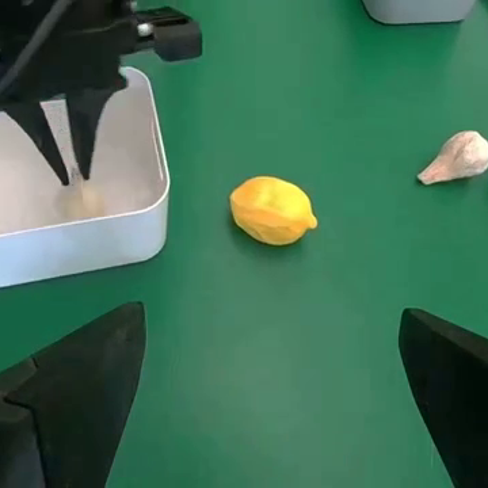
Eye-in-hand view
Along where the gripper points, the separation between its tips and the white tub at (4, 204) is 25.9cm.
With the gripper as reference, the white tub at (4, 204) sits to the left.
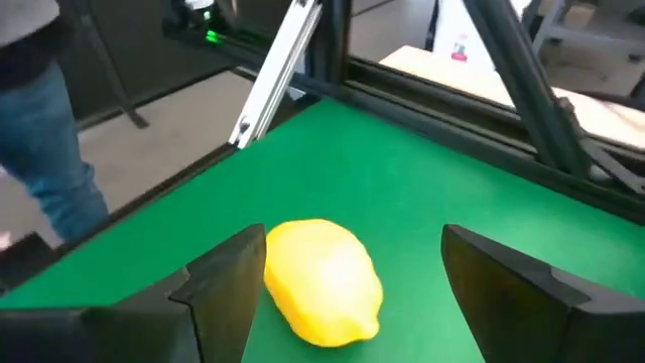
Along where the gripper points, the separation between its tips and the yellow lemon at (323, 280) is 2.1cm.
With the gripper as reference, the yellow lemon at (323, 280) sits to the left.
